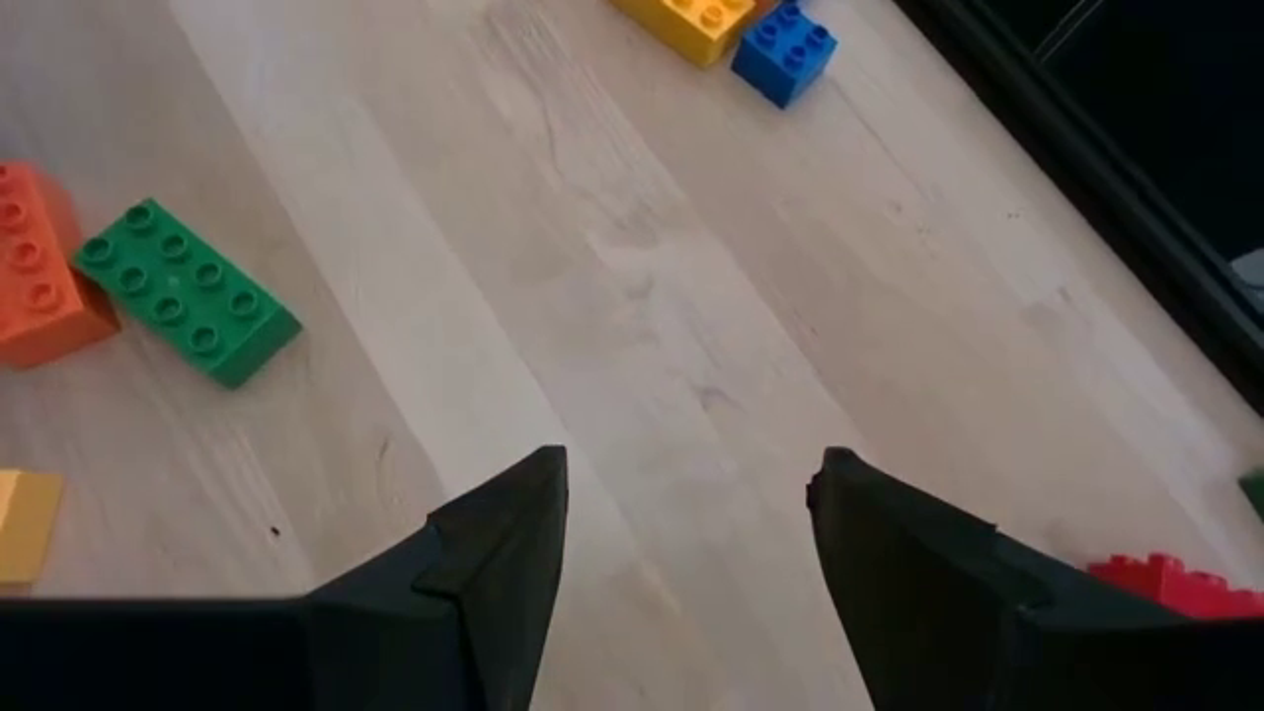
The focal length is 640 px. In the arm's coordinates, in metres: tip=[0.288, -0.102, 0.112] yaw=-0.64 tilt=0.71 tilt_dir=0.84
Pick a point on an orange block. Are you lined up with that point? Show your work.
Orange block: pixel (60, 316)
Spot straight below the gripper: (634, 533)
Gap right in the image ≈ -0.187 m
Gap up in the image ≈ 0.063 m
Image right, in the arm's axes = (cos(yaw), sin(yaw)) = (cos(-0.64), sin(-0.64)) = (0.802, -0.597)
Image up, in the arm's axes = (-sin(yaw), cos(yaw)) = (0.597, 0.802)
Move = gap right * image right + gap up * image up = -0.187 * (0.802, -0.597) + 0.063 * (0.597, 0.802) = (-0.112, 0.162) m
New position = tip + move = (0.288, -0.102) + (-0.112, 0.162) = (0.176, 0.060) m
Length of the move = sqrt((-0.112)^2 + 0.162^2) = 0.197 m
Lined up (within 0.02 m)? 0.197 >= 0.02, so no
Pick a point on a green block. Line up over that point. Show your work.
Green block: pixel (151, 263)
Spot straight below the gripper: (634, 533)
Gap right in the image ≈ -0.164 m
Gap up in the image ≈ 0.083 m
Image right, in the arm's axes = (cos(yaw), sin(yaw)) = (cos(-0.64), sin(-0.64)) = (0.802, -0.597)
Image up, in the arm's axes = (-sin(yaw), cos(yaw)) = (0.597, 0.802)
Move = gap right * image right + gap up * image up = -0.164 * (0.802, -0.597) + 0.083 * (0.597, 0.802) = (-0.082, 0.164) m
New position = tip + move = (0.288, -0.102) + (-0.082, 0.164) = (0.206, 0.062) m
Length of the move = sqrt((-0.082)^2 + 0.164^2) = 0.183 m
Lined up to begin with (within 0.02 m)? 0.183 >= 0.02, so no
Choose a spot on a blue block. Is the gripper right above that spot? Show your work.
Blue block: pixel (787, 46)
Spot straight below the gripper: (634, 533)
Gap right in the image ≈ 0.065 m
Gap up in the image ≈ 0.203 m
Image right, in the arm's axes = (cos(yaw), sin(yaw)) = (cos(-0.64), sin(-0.64)) = (0.802, -0.597)
Image up, in the arm's axes = (-sin(yaw), cos(yaw)) = (0.597, 0.802)
Move = gap right * image right + gap up * image up = 0.065 * (0.802, -0.597) + 0.203 * (0.597, 0.802) = (0.173, 0.124) m
New position = tip + move = (0.288, -0.102) + (0.173, 0.124) = (0.461, 0.022) m
Length of the move = sqrt(0.173^2 + 0.124^2) = 0.213 m
Lined up (within 0.02 m)? 0.213 >= 0.02, so no
